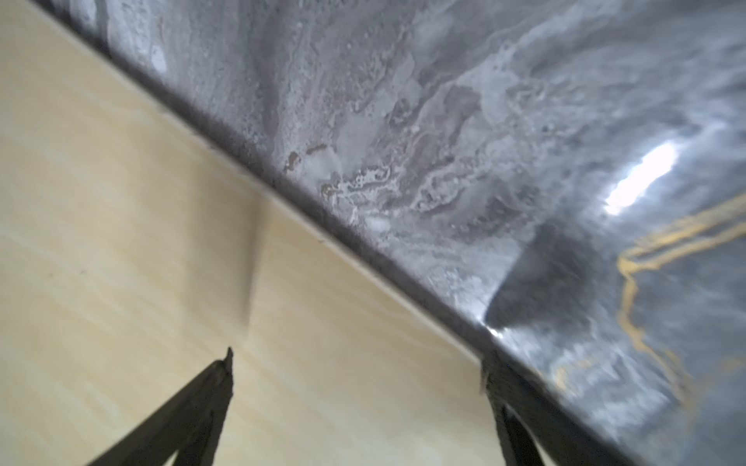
To bring the jaws onto the board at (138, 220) vertically in the wrist view, the gripper should travel 3.1cm up.
With respect to the gripper tips, the lateral displacement of the board is 11.6cm left.
